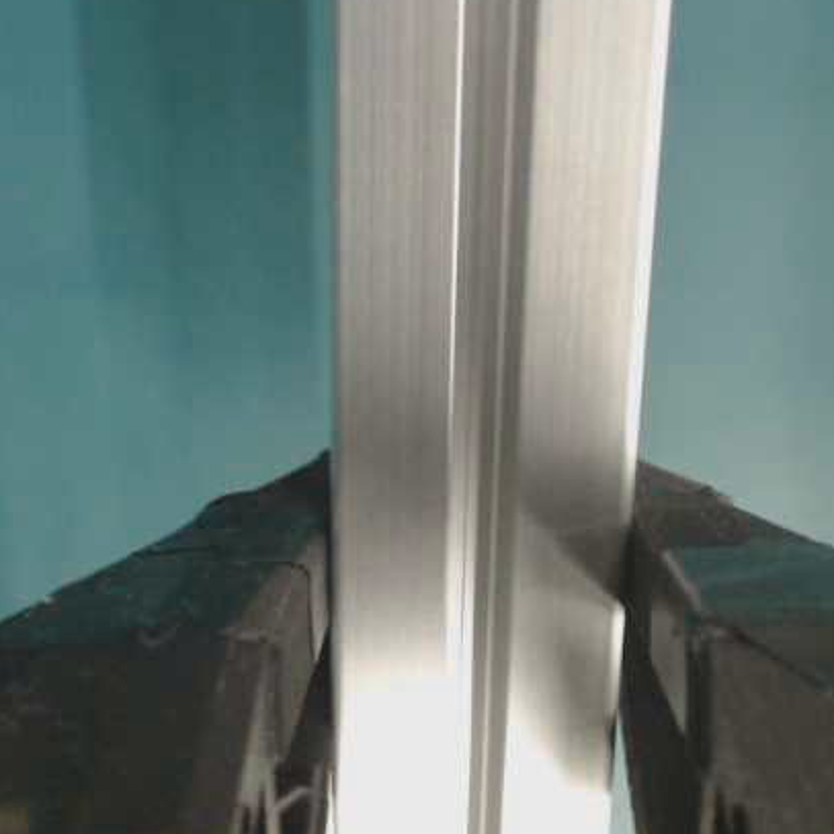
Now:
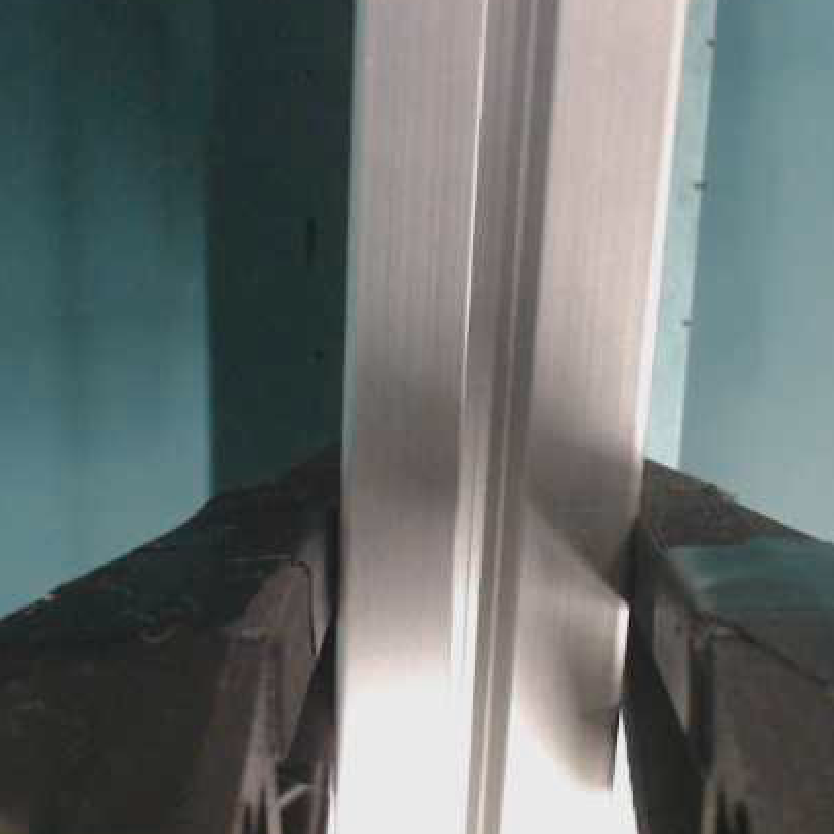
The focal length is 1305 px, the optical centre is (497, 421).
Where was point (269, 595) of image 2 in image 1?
on the gripper
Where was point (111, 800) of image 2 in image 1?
on the gripper
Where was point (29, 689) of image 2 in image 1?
on the gripper
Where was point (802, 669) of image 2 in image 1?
on the gripper
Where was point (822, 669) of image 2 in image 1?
on the gripper
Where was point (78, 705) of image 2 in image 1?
on the gripper
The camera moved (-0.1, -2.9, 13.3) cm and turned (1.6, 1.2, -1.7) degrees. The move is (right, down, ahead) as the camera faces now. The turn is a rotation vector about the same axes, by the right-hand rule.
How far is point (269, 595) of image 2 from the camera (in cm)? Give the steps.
In image 1: it moves with the camera, so can't triangulate
Depth by eye ≈ 11.8 cm
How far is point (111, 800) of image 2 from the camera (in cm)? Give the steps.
In image 1: it moves with the camera, so can't triangulate
Depth by eye ≈ 8.7 cm
